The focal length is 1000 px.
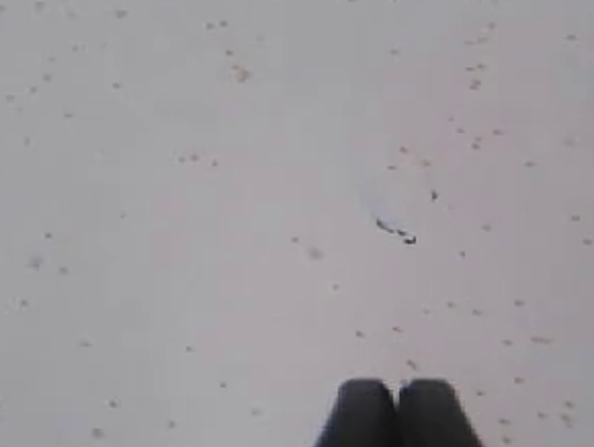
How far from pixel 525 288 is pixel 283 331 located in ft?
0.256

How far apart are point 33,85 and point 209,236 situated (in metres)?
0.087

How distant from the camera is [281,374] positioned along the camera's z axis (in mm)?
322

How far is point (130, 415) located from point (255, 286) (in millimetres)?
59

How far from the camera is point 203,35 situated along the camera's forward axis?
1.130ft

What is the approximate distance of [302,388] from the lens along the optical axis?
12.59 inches

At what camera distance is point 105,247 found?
0.346 meters

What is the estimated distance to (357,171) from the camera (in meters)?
0.322

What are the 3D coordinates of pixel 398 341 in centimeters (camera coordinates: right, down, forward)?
(3.1, 3.7, 31.2)

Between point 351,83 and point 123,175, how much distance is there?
8.4 cm

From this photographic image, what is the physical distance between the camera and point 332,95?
12.91 inches

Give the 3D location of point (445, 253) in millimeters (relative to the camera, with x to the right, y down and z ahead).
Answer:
(46, 9, 310)

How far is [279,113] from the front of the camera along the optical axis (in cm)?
33.3

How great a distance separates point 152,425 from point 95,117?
106mm

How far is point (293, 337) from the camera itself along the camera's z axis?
0.322 metres

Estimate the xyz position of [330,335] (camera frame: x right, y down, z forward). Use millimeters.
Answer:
(11, 35, 319)

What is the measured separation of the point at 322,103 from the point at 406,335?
80 millimetres

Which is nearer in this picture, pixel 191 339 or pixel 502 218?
pixel 502 218

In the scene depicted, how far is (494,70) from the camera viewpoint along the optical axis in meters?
0.312

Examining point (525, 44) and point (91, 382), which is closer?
point (525, 44)

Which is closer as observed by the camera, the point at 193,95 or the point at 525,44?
the point at 525,44
